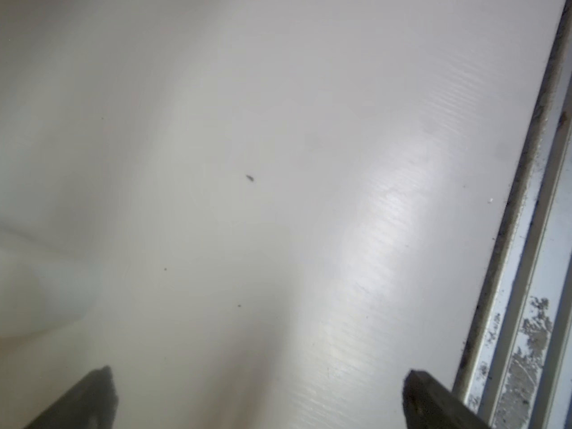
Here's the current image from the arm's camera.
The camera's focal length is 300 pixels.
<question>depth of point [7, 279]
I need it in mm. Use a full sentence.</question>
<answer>Point [7, 279] is at a depth of 114 millimetres.</answer>
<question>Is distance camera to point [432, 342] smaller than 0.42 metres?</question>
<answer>Yes</answer>
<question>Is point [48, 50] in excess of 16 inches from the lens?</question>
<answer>No</answer>
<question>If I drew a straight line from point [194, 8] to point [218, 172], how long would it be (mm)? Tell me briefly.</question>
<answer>Straight-line distance, point [194, 8] to point [218, 172]: 105 millimetres.</answer>
